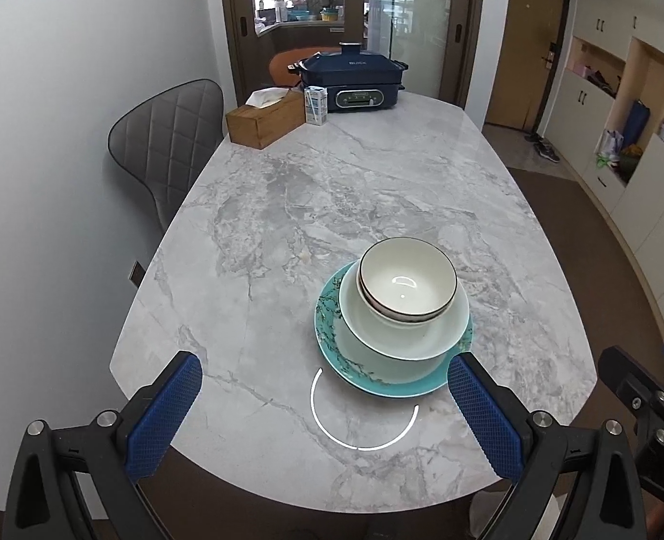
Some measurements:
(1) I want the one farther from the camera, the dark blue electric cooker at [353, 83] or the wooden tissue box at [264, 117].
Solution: dark blue electric cooker
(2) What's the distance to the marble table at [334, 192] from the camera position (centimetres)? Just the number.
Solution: 61.2
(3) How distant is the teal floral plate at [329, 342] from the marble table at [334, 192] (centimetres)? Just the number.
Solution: 34.2
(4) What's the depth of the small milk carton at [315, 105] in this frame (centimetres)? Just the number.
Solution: 76.4
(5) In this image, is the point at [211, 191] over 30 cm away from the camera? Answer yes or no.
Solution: yes
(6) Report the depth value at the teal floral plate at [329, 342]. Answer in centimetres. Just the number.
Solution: 38.7
